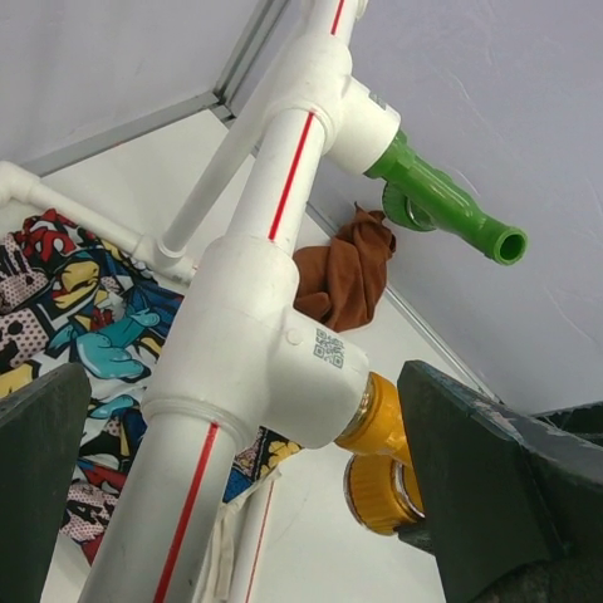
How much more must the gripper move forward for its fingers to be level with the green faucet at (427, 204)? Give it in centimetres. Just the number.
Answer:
13.7
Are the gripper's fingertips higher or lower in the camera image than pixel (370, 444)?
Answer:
higher
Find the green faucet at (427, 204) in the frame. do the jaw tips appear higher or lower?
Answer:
lower
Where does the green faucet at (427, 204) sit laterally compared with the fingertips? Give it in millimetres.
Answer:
right by 95
